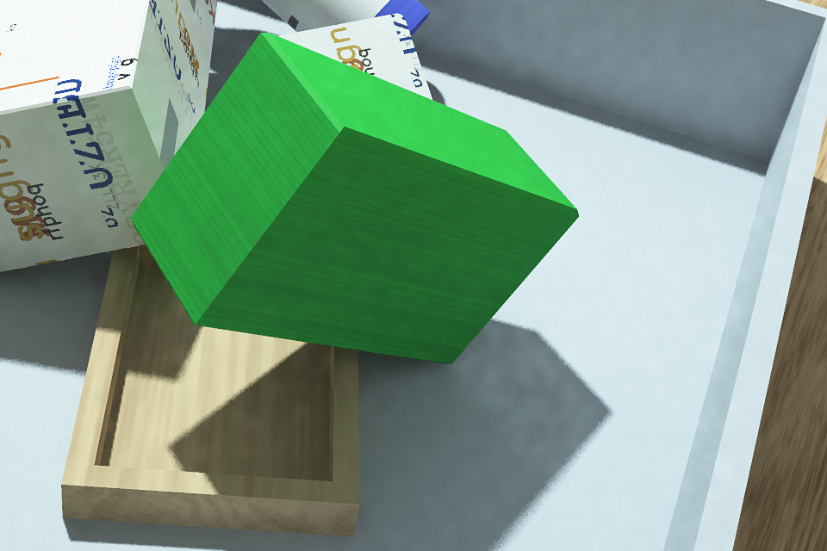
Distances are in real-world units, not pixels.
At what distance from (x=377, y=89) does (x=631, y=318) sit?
15.0 cm

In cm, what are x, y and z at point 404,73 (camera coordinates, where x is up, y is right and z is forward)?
(8.0, -0.4, 50.6)

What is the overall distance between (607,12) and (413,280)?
0.219 m

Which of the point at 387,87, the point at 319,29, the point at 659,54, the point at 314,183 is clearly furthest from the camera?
the point at 659,54

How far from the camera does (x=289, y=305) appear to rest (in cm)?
36.4

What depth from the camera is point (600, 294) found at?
48.0cm

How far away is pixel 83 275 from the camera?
44.5 cm

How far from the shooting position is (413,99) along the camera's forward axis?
0.390 m

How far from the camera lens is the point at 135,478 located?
361mm

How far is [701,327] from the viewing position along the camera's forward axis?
18.64 inches

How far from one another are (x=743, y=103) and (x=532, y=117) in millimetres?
91

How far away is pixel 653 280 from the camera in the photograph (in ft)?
1.611

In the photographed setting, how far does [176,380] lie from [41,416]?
4.2 cm

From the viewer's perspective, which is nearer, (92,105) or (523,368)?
(92,105)

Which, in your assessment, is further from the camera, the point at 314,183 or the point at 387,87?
the point at 387,87

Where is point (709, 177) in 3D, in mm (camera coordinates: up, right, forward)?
(42, 127, 553)

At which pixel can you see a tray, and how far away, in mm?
[209, 420], 398 mm

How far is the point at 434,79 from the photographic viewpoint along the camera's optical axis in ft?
1.909
